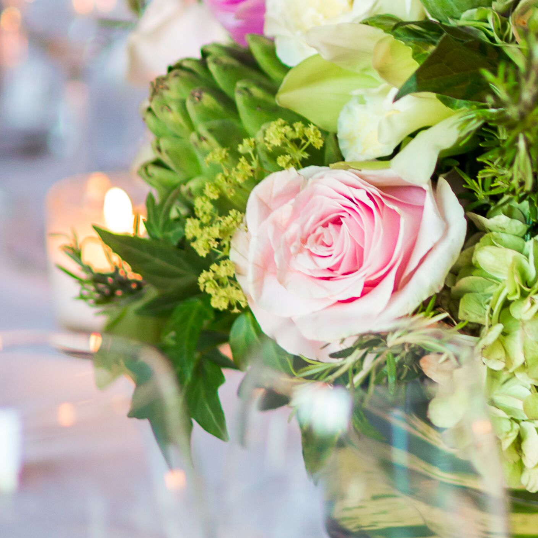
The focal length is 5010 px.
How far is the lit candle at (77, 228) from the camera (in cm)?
199.5
